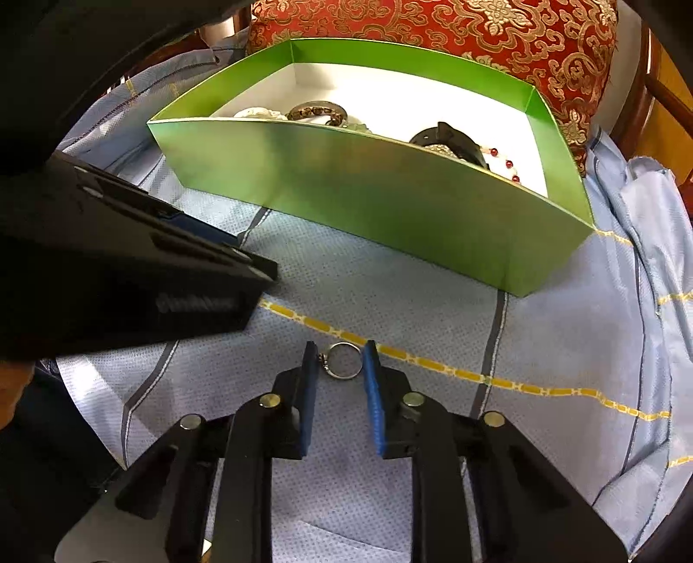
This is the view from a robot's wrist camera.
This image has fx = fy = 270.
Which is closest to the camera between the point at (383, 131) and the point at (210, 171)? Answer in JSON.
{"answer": "point at (210, 171)"}
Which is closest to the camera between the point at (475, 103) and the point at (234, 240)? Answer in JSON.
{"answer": "point at (234, 240)"}
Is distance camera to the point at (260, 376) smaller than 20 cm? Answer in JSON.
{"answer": true}
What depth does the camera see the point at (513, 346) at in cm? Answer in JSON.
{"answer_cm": 12.4}
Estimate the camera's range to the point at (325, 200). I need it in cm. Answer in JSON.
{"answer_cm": 14.2}
